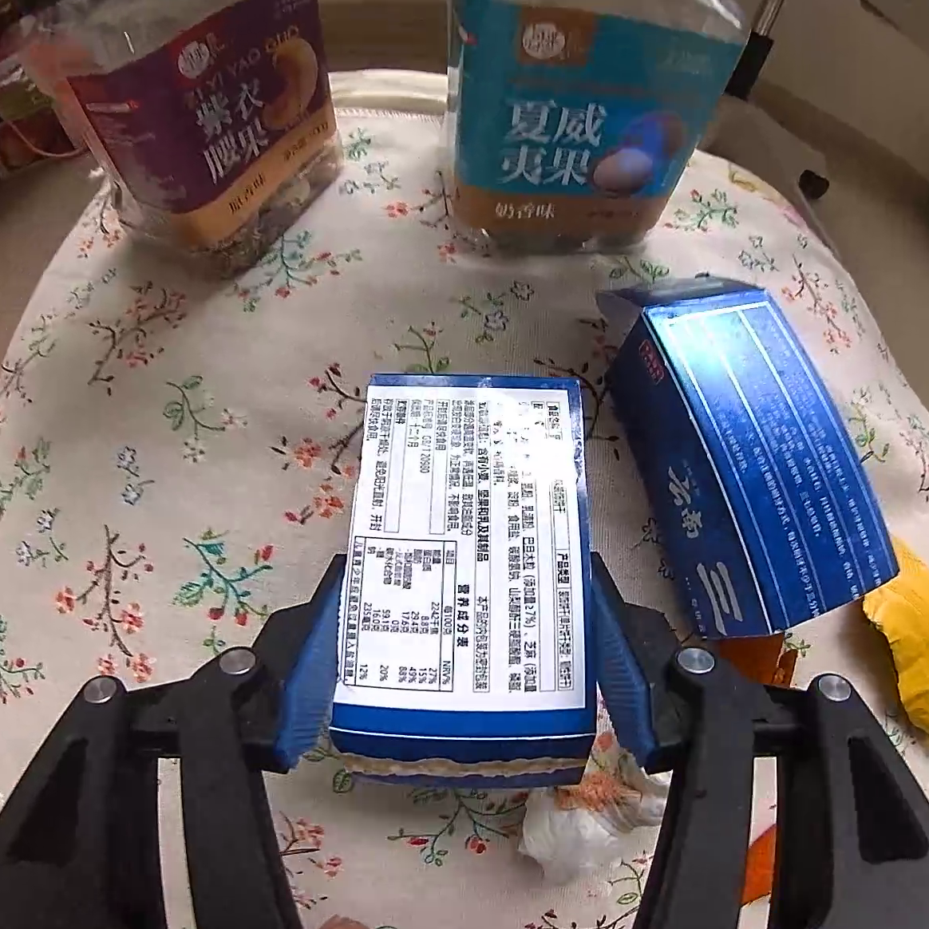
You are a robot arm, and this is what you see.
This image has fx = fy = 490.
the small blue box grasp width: 5 cm
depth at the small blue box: 11 cm
